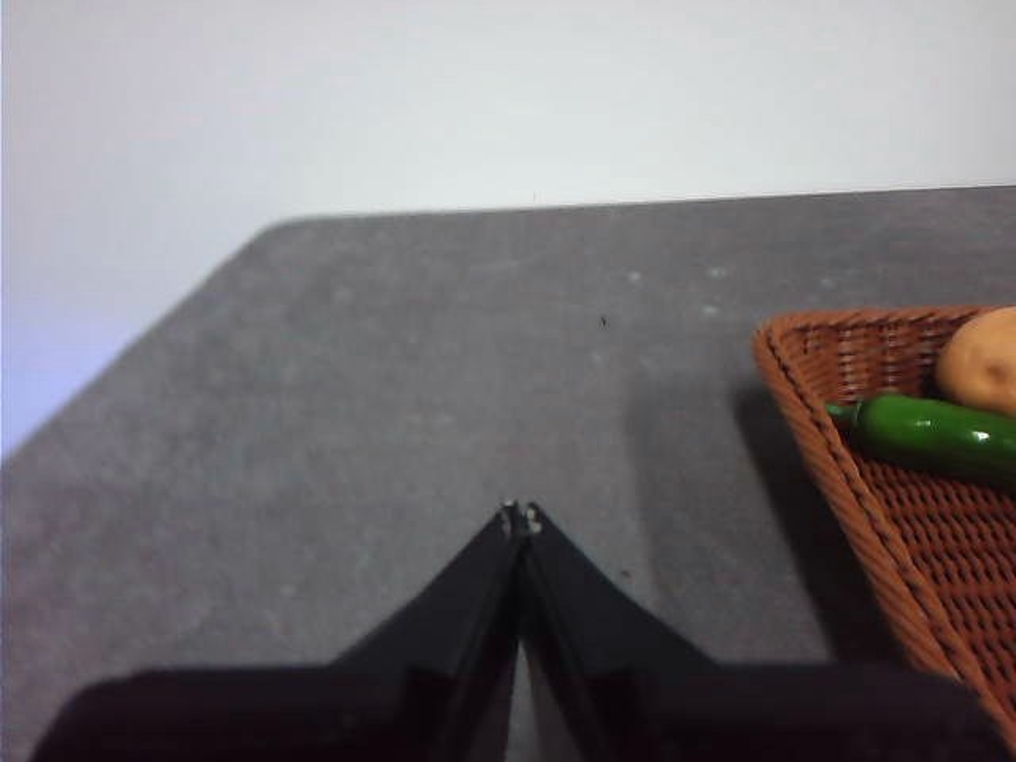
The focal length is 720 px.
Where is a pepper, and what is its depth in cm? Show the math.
Location: (915, 432)
Edge pixels: (916, 467), (931, 401)
Apparent size = √((931 - 916)² + (467 - 401)²) = 68 px
Actual size ≈ 3.1 cm
Distance = focal length × actual size / apparent size = 720 × 3.1 / 68 = 32.8 cm
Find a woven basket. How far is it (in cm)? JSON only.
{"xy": [932, 540], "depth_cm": 29.7}
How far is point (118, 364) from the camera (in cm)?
50.5
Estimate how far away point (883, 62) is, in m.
0.676
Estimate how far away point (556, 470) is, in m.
0.371
